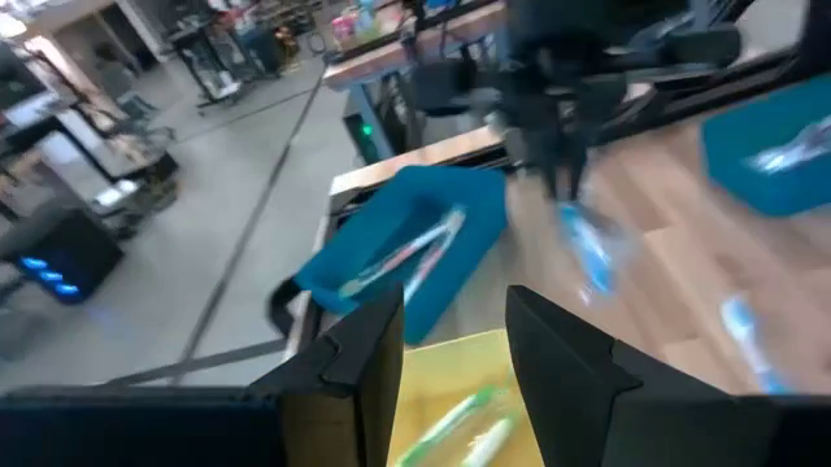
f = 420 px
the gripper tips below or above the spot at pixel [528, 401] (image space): above
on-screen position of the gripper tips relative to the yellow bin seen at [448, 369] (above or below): above
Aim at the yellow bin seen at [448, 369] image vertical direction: down
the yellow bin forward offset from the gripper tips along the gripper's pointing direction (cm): 24
